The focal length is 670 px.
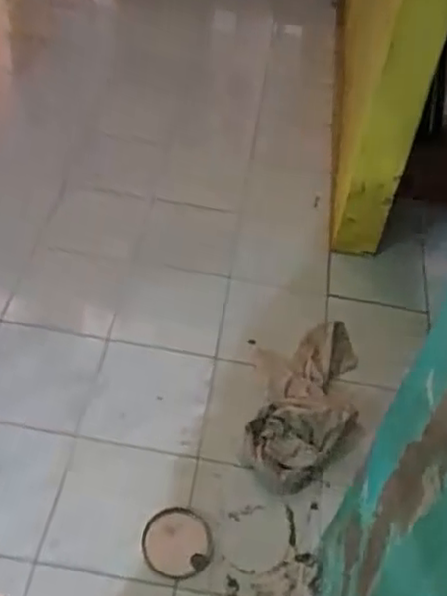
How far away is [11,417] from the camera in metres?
1.650

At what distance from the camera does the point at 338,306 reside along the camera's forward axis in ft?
6.368

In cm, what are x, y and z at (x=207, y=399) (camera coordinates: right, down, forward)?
(-4.0, 25.2, 169.1)

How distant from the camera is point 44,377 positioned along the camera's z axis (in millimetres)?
1722

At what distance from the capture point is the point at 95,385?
1696 millimetres

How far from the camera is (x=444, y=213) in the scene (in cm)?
216.9

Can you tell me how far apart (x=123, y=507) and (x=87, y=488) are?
3.66 inches

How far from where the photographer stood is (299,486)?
157.3 centimetres

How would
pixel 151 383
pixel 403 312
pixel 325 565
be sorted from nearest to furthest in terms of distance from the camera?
pixel 325 565 → pixel 151 383 → pixel 403 312

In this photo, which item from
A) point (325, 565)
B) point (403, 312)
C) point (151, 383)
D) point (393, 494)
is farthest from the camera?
point (403, 312)

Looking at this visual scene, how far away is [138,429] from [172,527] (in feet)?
0.813

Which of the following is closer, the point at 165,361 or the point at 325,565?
the point at 325,565

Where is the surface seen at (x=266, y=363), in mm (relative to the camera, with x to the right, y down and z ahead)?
(107, 164, 1707)

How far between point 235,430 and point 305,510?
9.50 inches

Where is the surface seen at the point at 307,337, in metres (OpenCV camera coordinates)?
(0.234, 0.110, 1.888)

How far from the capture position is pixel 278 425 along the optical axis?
161.6cm

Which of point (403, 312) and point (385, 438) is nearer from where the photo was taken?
point (385, 438)

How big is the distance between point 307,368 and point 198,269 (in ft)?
1.492

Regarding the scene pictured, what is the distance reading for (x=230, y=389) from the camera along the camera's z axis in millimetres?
1703

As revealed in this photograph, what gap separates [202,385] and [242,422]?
13.4 cm

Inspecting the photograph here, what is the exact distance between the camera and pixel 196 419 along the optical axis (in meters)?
1.675

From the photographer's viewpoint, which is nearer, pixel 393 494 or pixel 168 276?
pixel 393 494

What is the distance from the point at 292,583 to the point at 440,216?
4.140 feet
